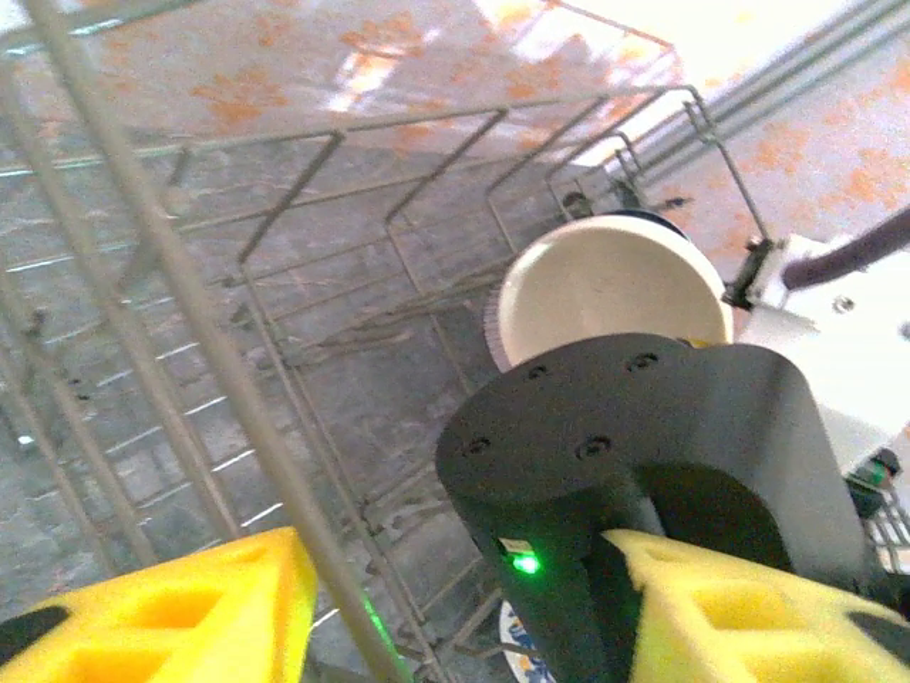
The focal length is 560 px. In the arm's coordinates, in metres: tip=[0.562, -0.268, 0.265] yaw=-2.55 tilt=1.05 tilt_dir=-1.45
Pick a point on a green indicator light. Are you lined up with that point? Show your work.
Green indicator light: at (526, 562)
Spot straight below the gripper: (153, 583)
Offset right in the picture ≈ 0.015 m
Offset up in the picture ≈ -0.001 m
Picture right, in the arm's axes = (cos(yaw), sin(yaw)) = (cos(-2.55), sin(-2.55)) = (-0.830, -0.558)
Picture up, in the arm's axes = (-sin(yaw), cos(yaw)) = (0.558, -0.830)
Move = offset right × picture right + offset up × picture up = 0.015 × (-0.830, -0.558) + (-0.001) × (0.558, -0.830) = (-0.013, -0.008) m
Goal = tip + move = (0.562, -0.268) + (-0.013, -0.008) = (0.549, -0.276) m
Length of the move = √((-0.013)² + (-0.008)²) = 0.015 m
Lined up (within 0.02 m)? 0.015 < 0.02, so yes
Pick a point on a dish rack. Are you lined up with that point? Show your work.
Dish rack: at (349, 285)
Spot straight below the gripper: (153, 583)
Offset right in the picture ≈ 0.087 m
Offset up in the picture ≈ 0.194 m
Picture right, in the arm's axes = (cos(yaw), sin(yaw)) = (cos(-2.55), sin(-2.55)) = (-0.830, -0.558)
Picture up, in the arm's axes = (-sin(yaw), cos(yaw)) = (0.558, -0.830)
Move = offset right × picture right + offset up × picture up = 0.087 × (-0.830, -0.558) + 0.194 × (0.558, -0.830) = (0.036, -0.210) m
Goal = tip + move = (0.562, -0.268) + (0.036, -0.210) = (0.598, -0.478) m
Length of the move = √(0.036² + (-0.210)²) = 0.213 m
Lined up (within 0.02 m)? 0.213 ≥ 0.02, so no
